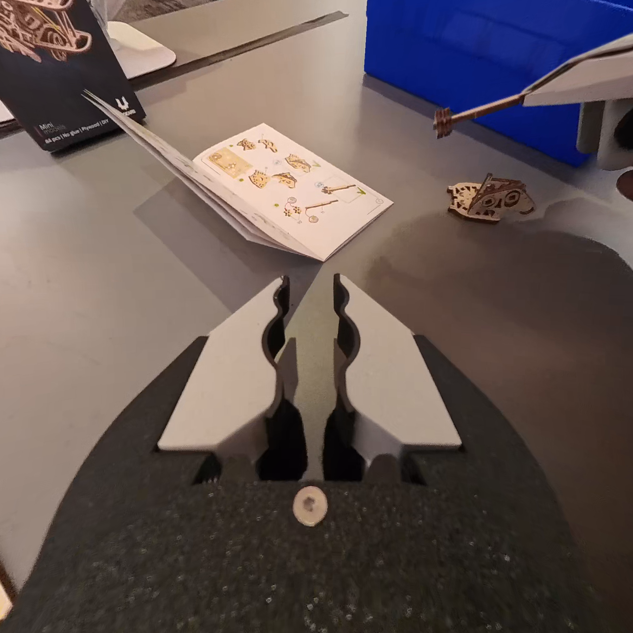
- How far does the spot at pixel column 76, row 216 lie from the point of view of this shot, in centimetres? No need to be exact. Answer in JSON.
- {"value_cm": 22}
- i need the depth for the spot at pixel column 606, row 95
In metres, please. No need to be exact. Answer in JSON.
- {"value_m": 0.14}
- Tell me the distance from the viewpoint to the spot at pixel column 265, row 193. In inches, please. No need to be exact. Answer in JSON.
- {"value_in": 9}
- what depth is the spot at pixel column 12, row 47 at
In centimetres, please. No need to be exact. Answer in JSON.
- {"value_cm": 20}
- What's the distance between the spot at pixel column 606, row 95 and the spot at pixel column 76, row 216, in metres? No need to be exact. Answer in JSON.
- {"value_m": 0.35}
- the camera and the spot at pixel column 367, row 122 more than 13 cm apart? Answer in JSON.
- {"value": true}
